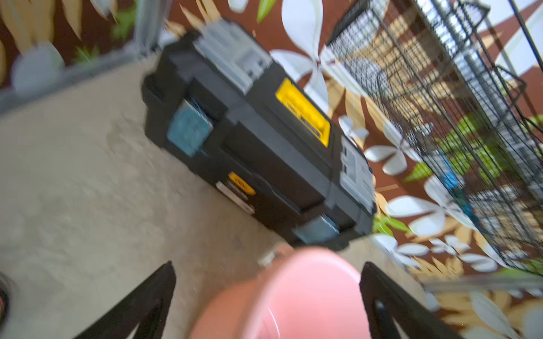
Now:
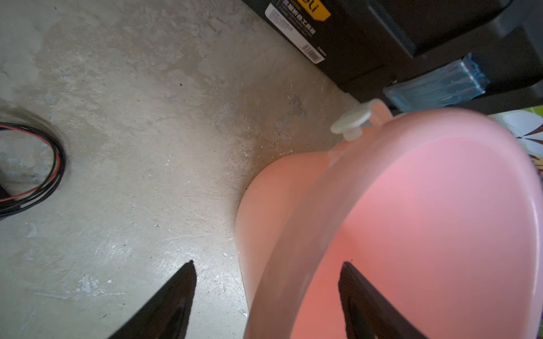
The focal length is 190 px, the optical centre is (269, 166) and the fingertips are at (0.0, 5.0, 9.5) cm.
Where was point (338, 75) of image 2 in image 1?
[265, 220]
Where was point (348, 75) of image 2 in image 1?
[270, 221]
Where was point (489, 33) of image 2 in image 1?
[325, 206]
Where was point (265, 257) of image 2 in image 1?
out of view
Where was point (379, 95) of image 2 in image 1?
[289, 232]
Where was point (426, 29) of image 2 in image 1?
[302, 202]
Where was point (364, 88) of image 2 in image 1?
[281, 228]
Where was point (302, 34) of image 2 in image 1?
[240, 198]
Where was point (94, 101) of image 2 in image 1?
[66, 253]
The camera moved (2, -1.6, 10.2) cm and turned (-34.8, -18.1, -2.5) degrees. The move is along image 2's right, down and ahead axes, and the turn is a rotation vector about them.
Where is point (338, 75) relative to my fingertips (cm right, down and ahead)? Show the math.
Same point in image 1: (265, 220)
Lens distortion: small, but non-square pixels can throw off triangulation
Depth ≈ 25.1 cm
Right of the camera ≈ 9.1 cm
Down from the camera ≈ -11.4 cm
From the fingertips = (right, down, depth) − fingertips = (9.1, -11.4, 25.1) − (0.0, 5.0, 9.5) = (9.1, -16.4, 15.6) cm
Would the fingertips close on that exact spot? no
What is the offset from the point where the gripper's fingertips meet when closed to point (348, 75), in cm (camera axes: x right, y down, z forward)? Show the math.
Same point in image 1: (270, 221)
Lens distortion: small, but non-square pixels can throw off triangulation
Depth ≈ 24.2 cm
Right of the camera ≈ 10.1 cm
Down from the camera ≈ -10.9 cm
From the fingertips = (right, down, depth) − fingertips = (10.1, -10.9, 24.2) − (0.0, 5.0, 9.5) = (10.1, -15.9, 14.7) cm
Would the fingertips close on that exact spot? no
